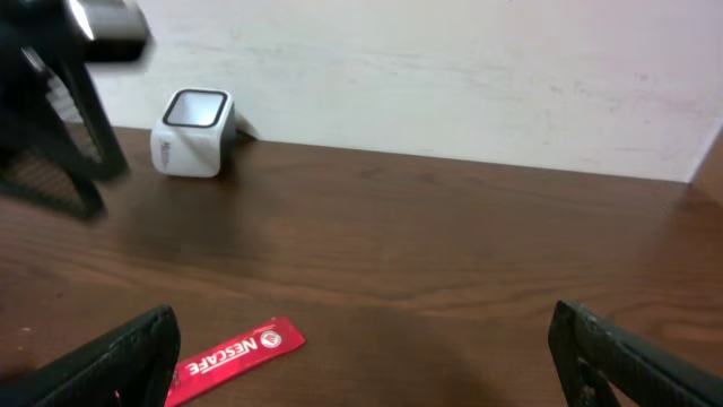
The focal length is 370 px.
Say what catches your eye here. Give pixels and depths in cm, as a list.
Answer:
- sachet [232, 351]: 26.4 cm
- scanner [194, 133]: 45.8 cm

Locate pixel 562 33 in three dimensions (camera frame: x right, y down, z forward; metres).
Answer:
(0.278, -0.230, 0.496)

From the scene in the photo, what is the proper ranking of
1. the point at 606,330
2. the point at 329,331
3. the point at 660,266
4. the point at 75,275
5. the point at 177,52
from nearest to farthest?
the point at 606,330 → the point at 329,331 → the point at 75,275 → the point at 660,266 → the point at 177,52

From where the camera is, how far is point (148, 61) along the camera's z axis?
553 mm

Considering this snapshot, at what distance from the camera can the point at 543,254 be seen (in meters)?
0.41

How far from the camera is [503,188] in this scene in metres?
0.54

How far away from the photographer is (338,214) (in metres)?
0.44

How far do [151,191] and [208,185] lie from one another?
0.07 m

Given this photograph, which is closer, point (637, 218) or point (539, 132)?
point (637, 218)

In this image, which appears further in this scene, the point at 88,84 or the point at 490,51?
the point at 490,51

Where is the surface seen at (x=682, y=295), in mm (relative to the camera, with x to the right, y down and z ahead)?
(330, 95, 369)

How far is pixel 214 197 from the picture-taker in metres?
0.45

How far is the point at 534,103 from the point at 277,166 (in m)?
0.39

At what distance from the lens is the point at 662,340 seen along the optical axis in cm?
31.7

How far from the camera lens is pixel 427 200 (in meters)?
0.49

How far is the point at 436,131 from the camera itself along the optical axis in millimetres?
576

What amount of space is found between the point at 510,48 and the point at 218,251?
18.21 inches

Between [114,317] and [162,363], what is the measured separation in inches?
10.05
